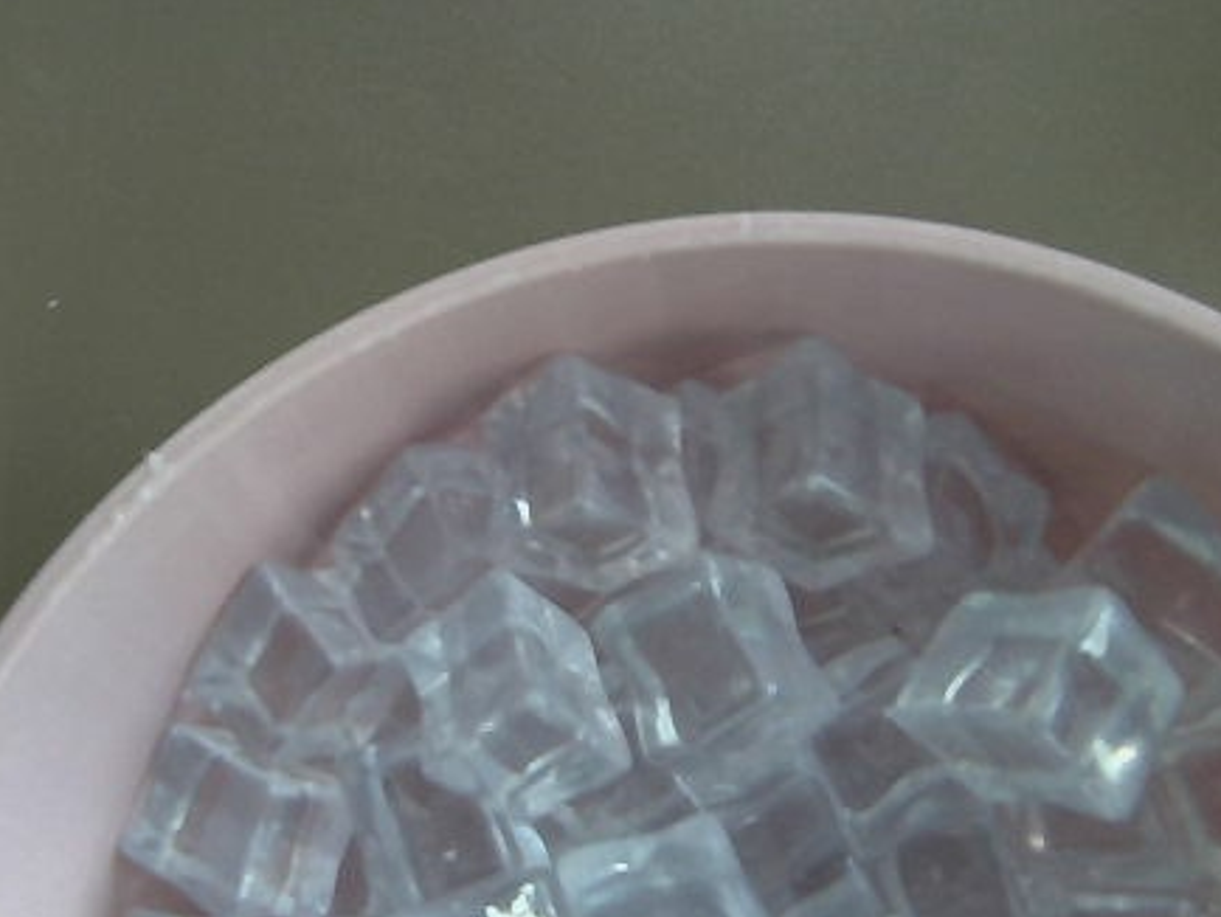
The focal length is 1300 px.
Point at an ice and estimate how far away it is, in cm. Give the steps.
Pixel: (1042, 693)
Opposite edges: (993, 798), (1097, 589)
Size in the image = √((1097 − 993)² + (798 − 589)²) = 233 px
Real size ≈ 3.0 cm
Depth = focal length × real size ÷ size in the image = 1300 × 3.0 ÷ 233 = 16.7 cm
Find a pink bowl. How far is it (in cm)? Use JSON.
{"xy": [1109, 381], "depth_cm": 14.8}
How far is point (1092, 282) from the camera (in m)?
0.135
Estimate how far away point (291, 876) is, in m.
0.180
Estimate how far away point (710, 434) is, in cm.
17.0
